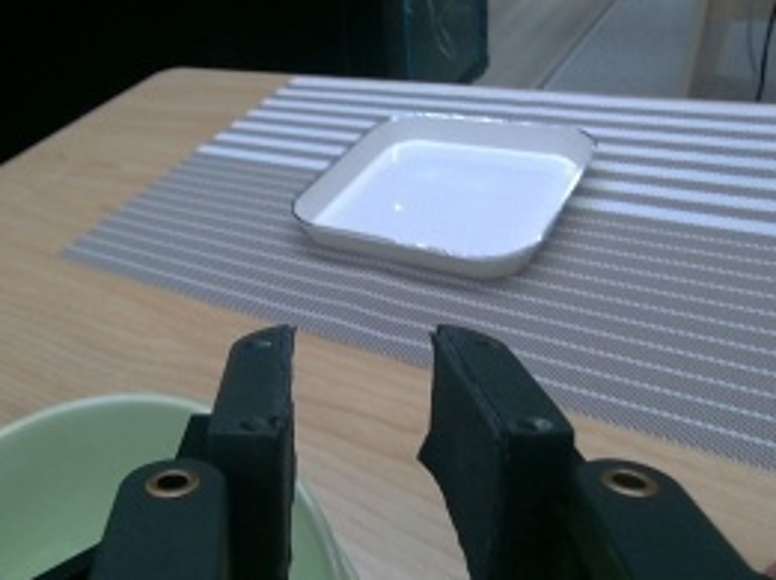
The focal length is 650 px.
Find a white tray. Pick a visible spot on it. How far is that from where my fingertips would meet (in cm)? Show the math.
Where the fingertips would meet: pixel (361, 379), depth ≈ 11.2 cm
White tray: pixel (441, 197), depth ≈ 40.0 cm
Forward = object depth − fingertip depth = 40.0 − 11.2 = 28.8 cm
Right of the fingertips ≈ 7.2 cm
Down from the fingertips ≈ -9.6 cm
Straight-line distance = √(forward² + right² + down²) = √(28.8² + 7.2² + (-9.6)²) = 31.2 cm
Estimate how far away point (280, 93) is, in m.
0.581
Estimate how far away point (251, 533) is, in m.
0.076
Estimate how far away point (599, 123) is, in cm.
43.8
